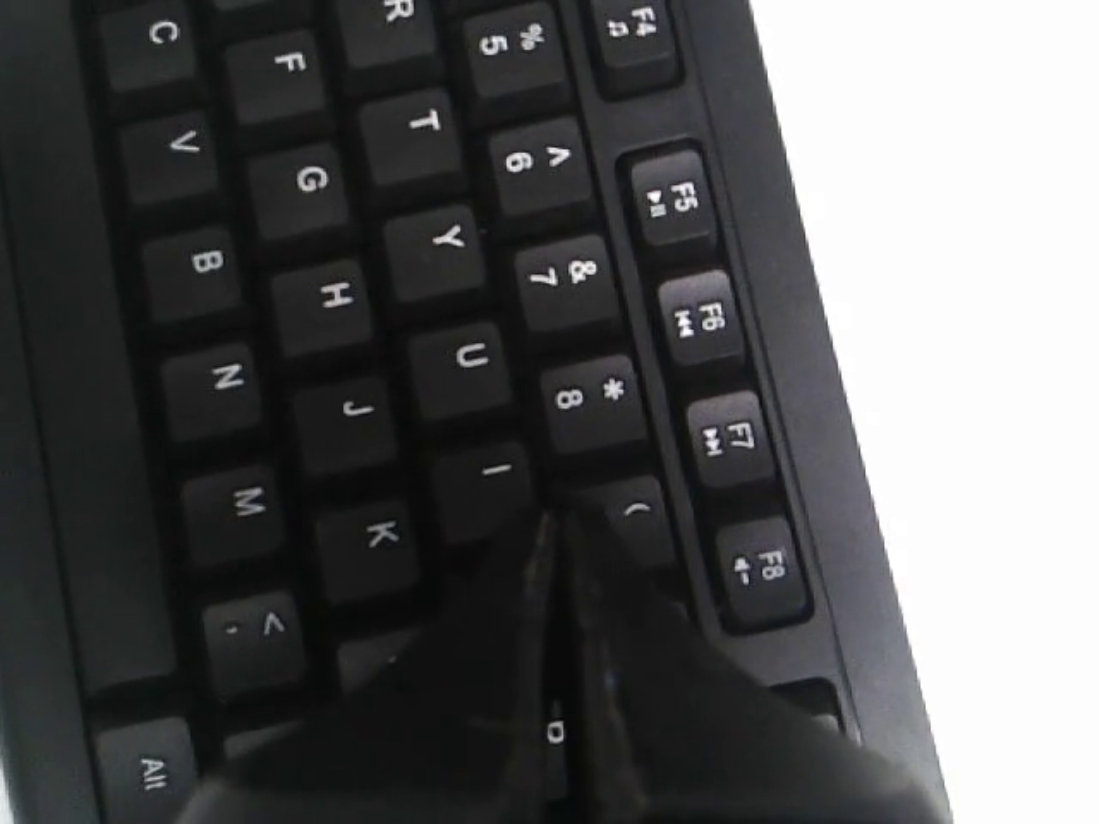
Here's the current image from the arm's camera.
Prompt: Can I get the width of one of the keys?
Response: 1.4 cm.

